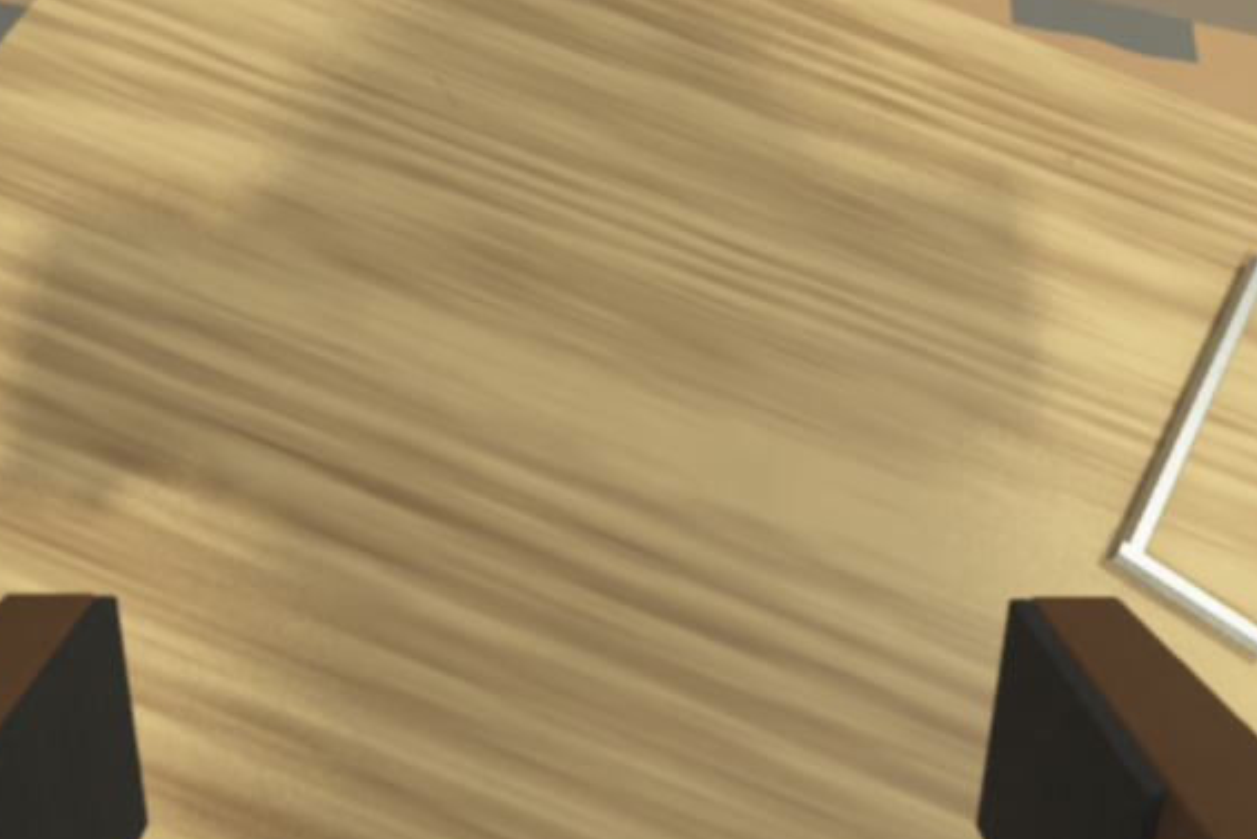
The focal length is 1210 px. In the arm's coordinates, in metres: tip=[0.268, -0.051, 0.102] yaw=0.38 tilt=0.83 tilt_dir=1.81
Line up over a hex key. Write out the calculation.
Hex key: at (1171, 468)
Where the gripper would land, going straight down: (489, 825)
Offset right in the picture: about 0.105 m
Offset up in the picture: about 0.055 m
Picture right, in the arm's axes = (cos(yaw), sin(yaw)) = (cos(0.38), sin(0.38)) = (0.929, 0.371)
Picture up, in the arm's axes = (-sin(yaw), cos(yaw)) = (-0.371, 0.929)
Move = offset right * picture right + offset up * picture up = 0.105 * (0.929, 0.371) + 0.055 * (-0.371, 0.929) = (0.077, 0.090) m
Target = tip + move = (0.268, -0.051) + (0.077, 0.090) = (0.345, 0.039) m
Distance to move = sqrt(0.077^2 + 0.090^2) = 0.118 m
Lined up before the move (within 0.02 m)? 0.118 >= 0.02, so no
